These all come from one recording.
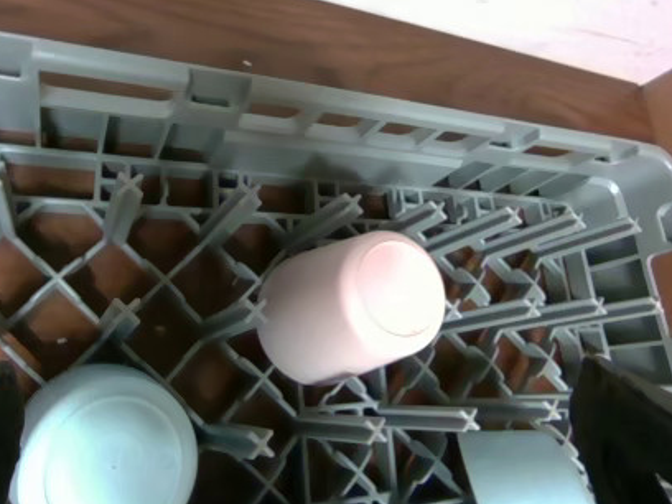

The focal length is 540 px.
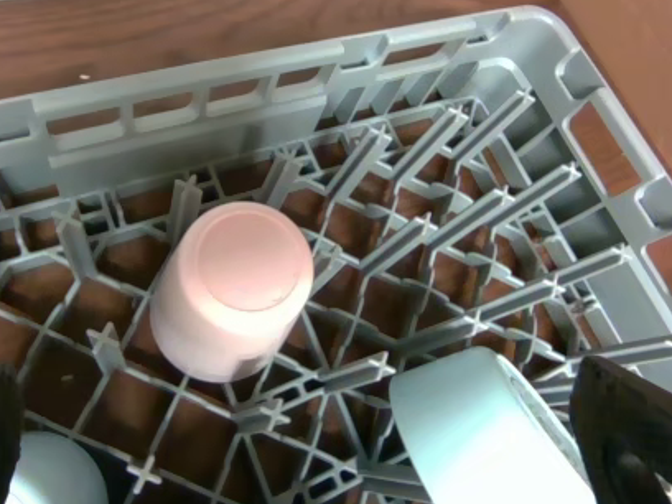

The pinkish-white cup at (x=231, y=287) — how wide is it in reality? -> 57 mm
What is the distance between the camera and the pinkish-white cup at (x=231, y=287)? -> 213 mm
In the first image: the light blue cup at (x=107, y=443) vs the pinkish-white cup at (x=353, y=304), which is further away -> The pinkish-white cup
